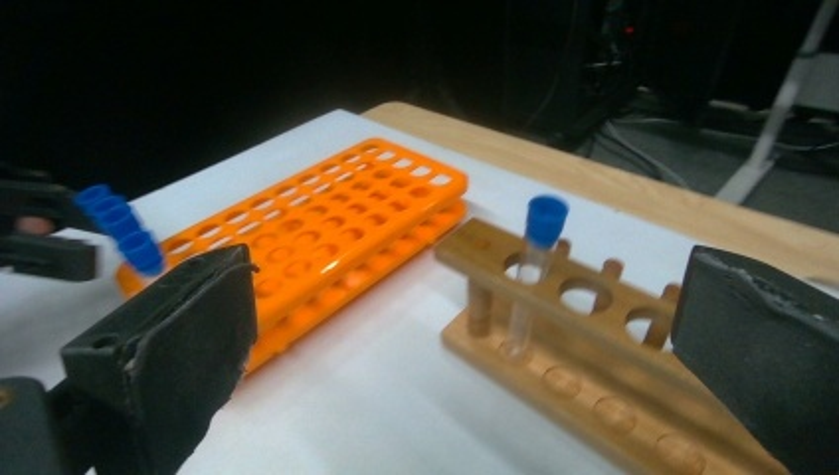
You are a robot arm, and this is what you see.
Physically, the blue cap located at (547, 206) is about 2.1 cm in length.
The blue cap located at (547, 206) is approximately 1.4 cm in width.
Between the blue cap located at (547, 206) and the orange plastic rack located at (331, 228), the distance is 18.1 cm.
